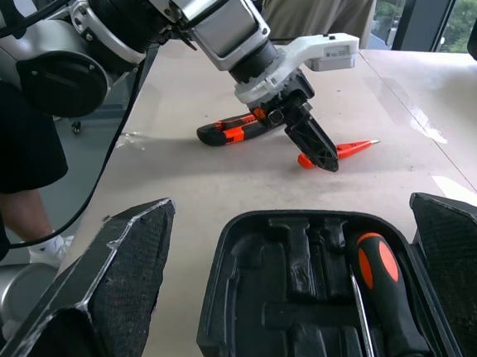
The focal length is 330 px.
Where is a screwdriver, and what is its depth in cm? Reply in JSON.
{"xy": [382, 273], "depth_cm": 22.0}
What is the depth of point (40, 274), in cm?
34.8
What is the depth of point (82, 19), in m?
0.252
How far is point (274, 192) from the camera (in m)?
0.311
